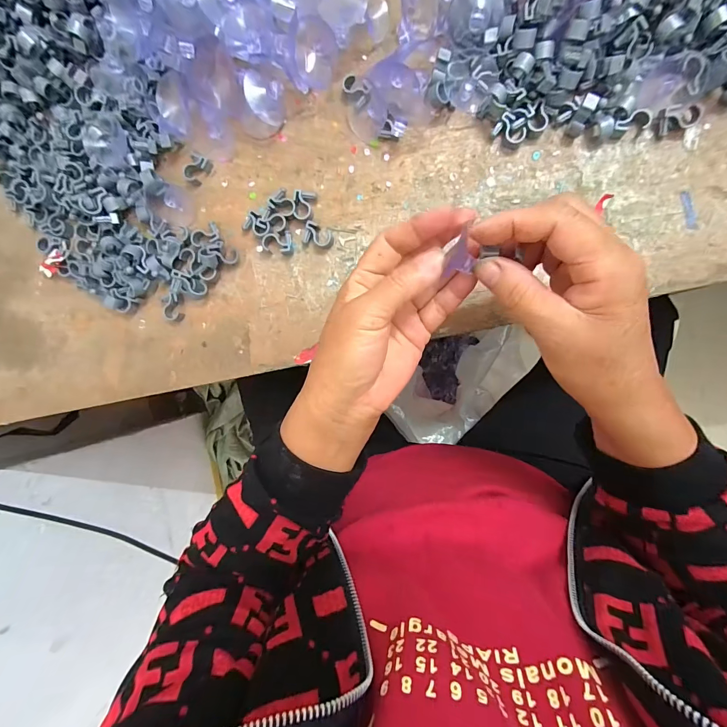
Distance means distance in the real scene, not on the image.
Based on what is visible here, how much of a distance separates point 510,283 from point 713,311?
3.814 feet

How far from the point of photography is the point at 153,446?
778 millimetres

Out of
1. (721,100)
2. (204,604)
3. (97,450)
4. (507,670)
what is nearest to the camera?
(507,670)

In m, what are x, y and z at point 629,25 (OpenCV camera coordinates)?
(0.190, -0.241, 0.252)

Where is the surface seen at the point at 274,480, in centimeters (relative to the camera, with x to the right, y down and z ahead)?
(-6.1, 8.1, 24.0)

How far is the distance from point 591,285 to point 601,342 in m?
0.029

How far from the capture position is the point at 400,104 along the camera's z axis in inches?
11.36

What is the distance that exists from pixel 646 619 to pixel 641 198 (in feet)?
0.958

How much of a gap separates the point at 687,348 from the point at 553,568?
1140mm

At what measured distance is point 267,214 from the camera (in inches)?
12.02

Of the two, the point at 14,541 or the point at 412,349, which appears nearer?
the point at 412,349

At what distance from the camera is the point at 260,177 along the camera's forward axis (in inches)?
12.34

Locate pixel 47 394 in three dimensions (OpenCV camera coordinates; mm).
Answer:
(-306, 31, 343)

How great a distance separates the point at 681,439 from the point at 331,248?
0.275 meters

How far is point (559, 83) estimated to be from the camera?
263mm

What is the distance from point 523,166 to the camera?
0.933ft

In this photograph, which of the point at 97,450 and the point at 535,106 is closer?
the point at 535,106

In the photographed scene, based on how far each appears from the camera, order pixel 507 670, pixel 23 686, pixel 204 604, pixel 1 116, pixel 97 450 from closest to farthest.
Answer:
pixel 507 670
pixel 204 604
pixel 1 116
pixel 23 686
pixel 97 450

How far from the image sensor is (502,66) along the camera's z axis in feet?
0.891

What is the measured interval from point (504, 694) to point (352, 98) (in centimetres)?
41.2

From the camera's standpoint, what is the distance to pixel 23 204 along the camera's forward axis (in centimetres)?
33.0

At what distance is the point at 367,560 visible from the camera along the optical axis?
0.873ft
